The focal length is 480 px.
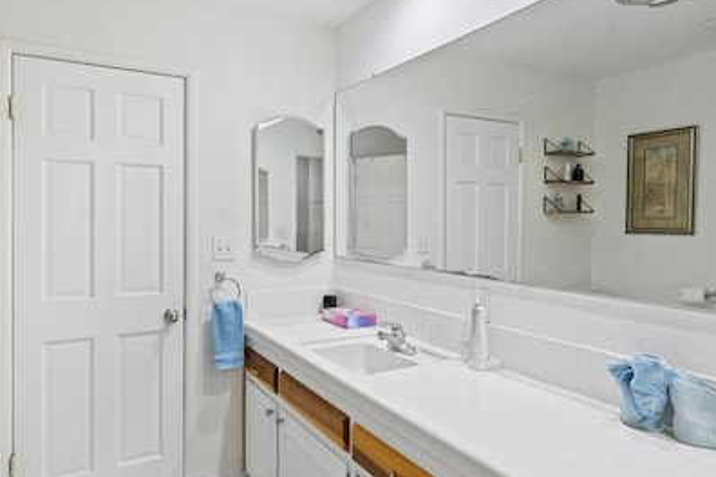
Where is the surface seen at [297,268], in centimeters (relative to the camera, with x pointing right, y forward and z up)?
(-34, 257, -16)

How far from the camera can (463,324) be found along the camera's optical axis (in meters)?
1.94

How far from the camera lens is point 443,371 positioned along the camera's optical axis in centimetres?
173

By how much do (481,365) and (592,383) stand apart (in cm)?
34

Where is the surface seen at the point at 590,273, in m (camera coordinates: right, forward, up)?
(0.69, 1.55, -0.10)

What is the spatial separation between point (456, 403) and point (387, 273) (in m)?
0.98

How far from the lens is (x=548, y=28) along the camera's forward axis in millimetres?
1614

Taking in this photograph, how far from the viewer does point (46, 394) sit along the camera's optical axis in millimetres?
1934

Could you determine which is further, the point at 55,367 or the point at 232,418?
the point at 232,418

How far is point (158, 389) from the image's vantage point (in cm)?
220

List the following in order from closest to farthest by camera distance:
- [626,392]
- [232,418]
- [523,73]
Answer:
1. [626,392]
2. [523,73]
3. [232,418]

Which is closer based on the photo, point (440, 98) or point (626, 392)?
point (626, 392)

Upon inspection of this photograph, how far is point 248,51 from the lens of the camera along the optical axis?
2.36m

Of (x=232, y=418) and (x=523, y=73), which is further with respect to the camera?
(x=232, y=418)

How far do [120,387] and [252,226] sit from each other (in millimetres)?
966

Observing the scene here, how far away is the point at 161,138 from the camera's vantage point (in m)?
2.15

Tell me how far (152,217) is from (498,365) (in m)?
1.59

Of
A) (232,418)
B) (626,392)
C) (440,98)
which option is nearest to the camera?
(626,392)

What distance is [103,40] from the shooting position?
1981 mm

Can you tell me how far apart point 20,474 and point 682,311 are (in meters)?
2.43

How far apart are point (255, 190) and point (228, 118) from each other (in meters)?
0.39

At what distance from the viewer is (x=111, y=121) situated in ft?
6.61

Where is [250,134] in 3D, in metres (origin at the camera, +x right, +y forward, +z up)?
(-0.56, 2.39, 0.54)
